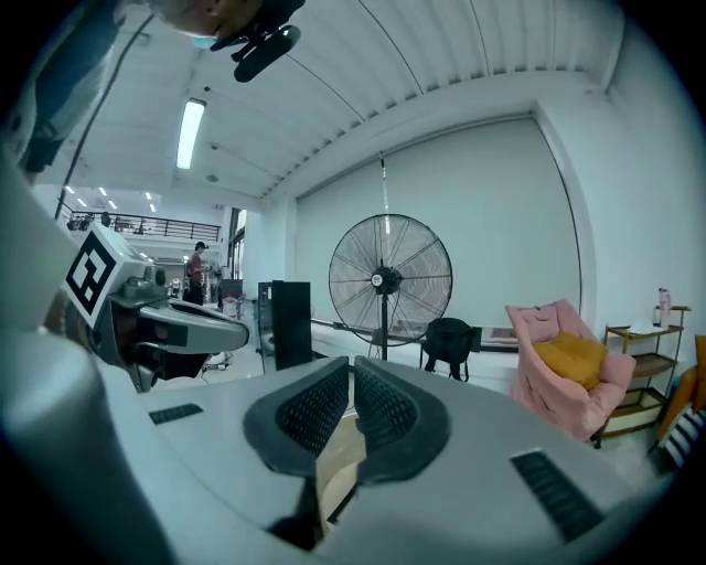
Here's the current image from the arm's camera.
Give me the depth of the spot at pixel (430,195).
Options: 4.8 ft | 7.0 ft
4.8 ft
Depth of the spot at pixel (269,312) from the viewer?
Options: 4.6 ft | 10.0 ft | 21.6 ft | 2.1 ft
4.6 ft
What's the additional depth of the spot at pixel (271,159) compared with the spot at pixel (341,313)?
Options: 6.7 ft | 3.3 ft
3.3 ft
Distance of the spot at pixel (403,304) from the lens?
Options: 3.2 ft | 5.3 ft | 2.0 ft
3.2 ft
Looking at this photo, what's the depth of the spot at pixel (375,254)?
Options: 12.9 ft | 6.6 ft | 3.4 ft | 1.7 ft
3.4 ft
